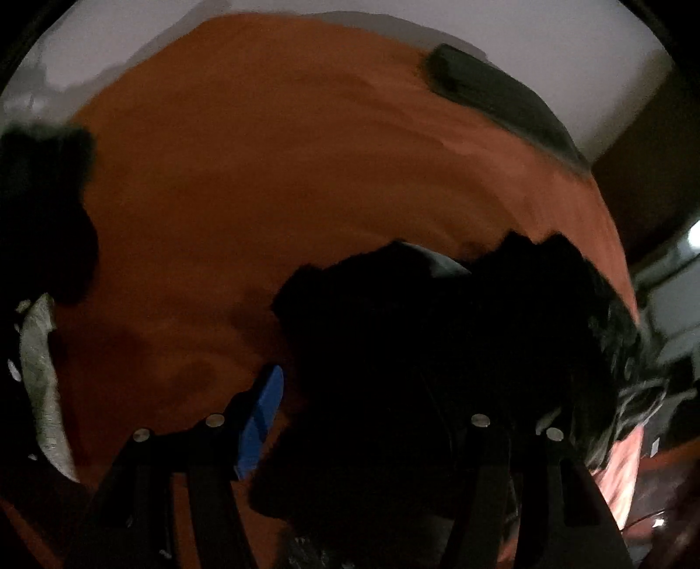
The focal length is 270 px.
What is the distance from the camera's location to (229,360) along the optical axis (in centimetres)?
16.5

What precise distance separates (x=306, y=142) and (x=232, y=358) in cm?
22.6

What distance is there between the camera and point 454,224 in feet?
0.850

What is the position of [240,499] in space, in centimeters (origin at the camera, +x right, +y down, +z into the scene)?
(-7.3, 13.7, 13.1)

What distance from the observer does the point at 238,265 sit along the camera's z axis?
0.189 m

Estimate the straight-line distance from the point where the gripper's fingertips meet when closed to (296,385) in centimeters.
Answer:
5.9

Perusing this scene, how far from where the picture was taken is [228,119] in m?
0.246

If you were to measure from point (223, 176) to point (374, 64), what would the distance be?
414mm

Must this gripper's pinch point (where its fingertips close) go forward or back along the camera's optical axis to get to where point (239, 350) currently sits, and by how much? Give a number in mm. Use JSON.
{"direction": "forward", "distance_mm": 38}

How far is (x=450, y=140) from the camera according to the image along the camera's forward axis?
1.065 feet

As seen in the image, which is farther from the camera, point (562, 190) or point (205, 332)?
point (562, 190)

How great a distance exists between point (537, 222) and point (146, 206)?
18.70 inches

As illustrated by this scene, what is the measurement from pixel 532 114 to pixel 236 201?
2.200 feet

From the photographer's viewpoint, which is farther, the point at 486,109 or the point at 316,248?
the point at 486,109

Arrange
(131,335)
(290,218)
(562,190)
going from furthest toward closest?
1. (562,190)
2. (290,218)
3. (131,335)

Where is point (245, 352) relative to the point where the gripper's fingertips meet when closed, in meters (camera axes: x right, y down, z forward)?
(-0.070, 0.004, 0.039)

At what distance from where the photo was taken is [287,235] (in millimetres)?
208

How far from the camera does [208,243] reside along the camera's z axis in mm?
189

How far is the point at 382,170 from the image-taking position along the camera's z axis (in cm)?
26.3

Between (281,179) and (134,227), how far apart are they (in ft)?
0.474

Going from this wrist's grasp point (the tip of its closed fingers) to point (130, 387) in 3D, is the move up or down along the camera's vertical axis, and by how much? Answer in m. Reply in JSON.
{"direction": "down", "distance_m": 0.031}

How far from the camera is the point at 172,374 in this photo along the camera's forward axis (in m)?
0.149

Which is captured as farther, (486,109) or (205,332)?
(486,109)

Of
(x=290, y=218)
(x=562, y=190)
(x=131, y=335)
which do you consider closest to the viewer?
(x=131, y=335)

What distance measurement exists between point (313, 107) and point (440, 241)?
0.765 ft

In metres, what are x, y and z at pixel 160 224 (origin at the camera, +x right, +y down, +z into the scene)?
(-0.161, -0.060, 0.183)

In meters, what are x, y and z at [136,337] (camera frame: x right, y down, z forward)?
(-0.154, 0.031, 0.149)
